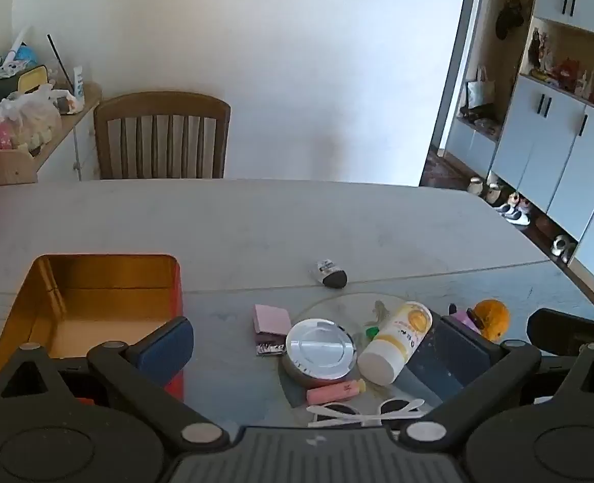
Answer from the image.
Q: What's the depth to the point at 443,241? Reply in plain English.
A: The depth is 63.0cm.
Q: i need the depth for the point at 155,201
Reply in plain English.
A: 62.3cm from the camera.
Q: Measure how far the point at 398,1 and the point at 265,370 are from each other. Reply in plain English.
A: That's roughly 130.0cm.
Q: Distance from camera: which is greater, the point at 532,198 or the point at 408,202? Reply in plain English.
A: The point at 532,198 is the more distant one.
